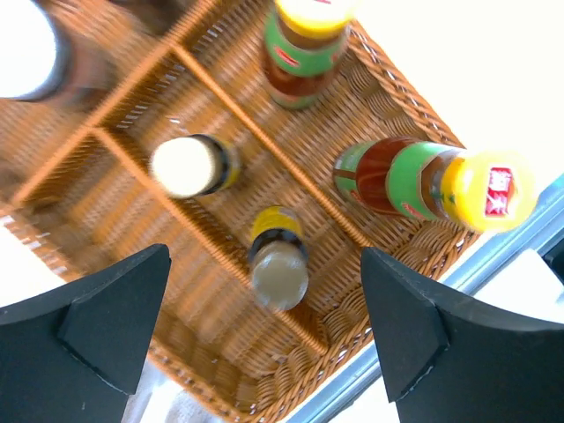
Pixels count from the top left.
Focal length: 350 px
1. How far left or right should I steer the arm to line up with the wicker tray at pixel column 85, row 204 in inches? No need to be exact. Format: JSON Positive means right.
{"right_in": -7}
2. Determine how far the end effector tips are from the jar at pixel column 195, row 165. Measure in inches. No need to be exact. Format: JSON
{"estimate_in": 2}
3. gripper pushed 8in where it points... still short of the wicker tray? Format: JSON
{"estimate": false}
